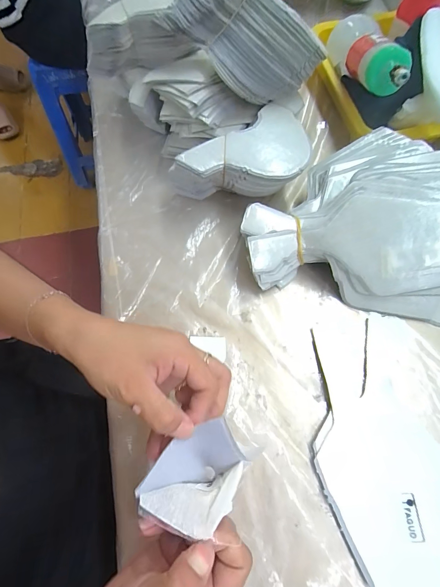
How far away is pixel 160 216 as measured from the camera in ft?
1.326

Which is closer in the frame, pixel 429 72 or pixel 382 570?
pixel 382 570

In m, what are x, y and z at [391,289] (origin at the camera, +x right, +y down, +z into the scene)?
(0.173, -0.004, 0.319)

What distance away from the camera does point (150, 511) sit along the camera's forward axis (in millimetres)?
198

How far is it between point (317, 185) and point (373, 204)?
83 mm

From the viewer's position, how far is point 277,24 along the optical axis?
1.003 feet

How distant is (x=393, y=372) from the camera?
316 millimetres

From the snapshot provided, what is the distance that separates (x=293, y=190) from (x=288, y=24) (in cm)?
16.7

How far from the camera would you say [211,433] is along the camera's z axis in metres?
0.214

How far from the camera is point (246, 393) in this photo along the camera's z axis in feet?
1.048

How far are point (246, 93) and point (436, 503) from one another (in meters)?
0.433

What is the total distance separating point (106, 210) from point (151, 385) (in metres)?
0.284

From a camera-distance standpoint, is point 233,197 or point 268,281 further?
point 233,197

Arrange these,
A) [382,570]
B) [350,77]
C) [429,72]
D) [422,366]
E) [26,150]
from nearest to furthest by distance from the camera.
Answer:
[382,570] < [422,366] < [429,72] < [350,77] < [26,150]

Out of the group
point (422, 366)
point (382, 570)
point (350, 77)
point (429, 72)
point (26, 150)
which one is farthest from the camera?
point (26, 150)

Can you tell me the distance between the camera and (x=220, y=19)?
0.318 metres

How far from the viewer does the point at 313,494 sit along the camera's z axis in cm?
28.4

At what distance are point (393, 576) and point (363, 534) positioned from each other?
3.3 cm

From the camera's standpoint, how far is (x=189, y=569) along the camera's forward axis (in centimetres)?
18.0

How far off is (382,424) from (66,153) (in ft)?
4.465

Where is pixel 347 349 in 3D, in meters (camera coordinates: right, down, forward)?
(0.134, 0.058, 0.330)

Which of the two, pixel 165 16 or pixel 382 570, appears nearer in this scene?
pixel 382 570

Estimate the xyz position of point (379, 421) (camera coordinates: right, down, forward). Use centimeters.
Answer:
(15.0, 12.0, 29.7)
